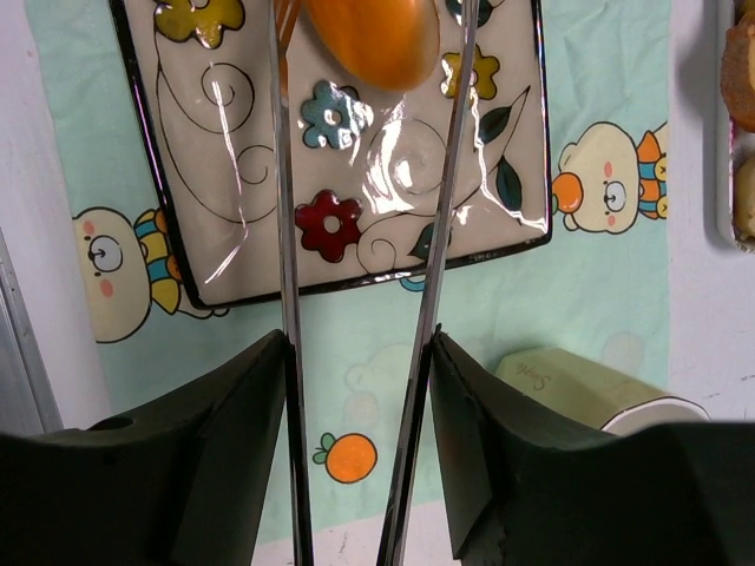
In normalised coordinates running from -1 at the right edge to +1 at the left edge, is the bread located at (737, 76)'s horizontal coordinate positive or negative?
A. positive B. negative
Answer: B.
If someone wants to set a spoon beside the bread located at (737, 76) on the same side as the gripper, which side, right or left, in the camera's view should they use?
A. right B. left
Answer: B.
